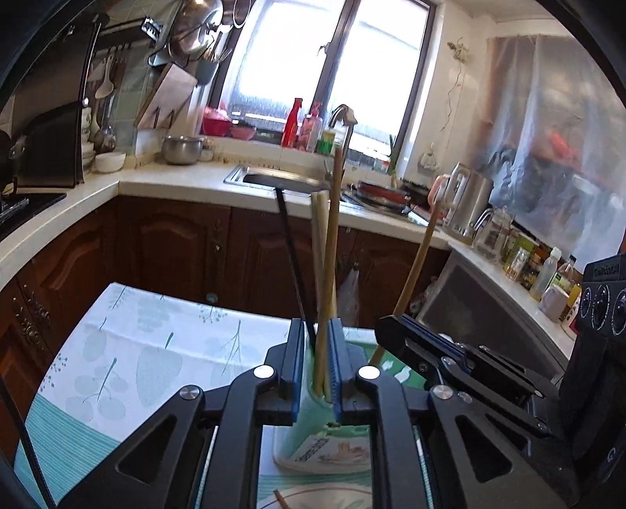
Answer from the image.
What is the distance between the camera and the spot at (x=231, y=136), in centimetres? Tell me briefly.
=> The estimated depth of the spot at (x=231, y=136) from the camera is 102.4 centimetres.
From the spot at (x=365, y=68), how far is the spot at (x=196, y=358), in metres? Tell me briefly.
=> The spot at (x=365, y=68) and the spot at (x=196, y=358) are 1.520 metres apart.
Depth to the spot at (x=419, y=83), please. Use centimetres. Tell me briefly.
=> The camera sees the spot at (x=419, y=83) at a depth of 103.9 centimetres.
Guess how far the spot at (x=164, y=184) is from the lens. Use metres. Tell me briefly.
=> Looking through the camera, the spot at (x=164, y=184) is about 0.535 metres away.
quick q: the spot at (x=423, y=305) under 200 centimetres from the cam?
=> yes
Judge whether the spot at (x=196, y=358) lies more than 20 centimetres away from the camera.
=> yes
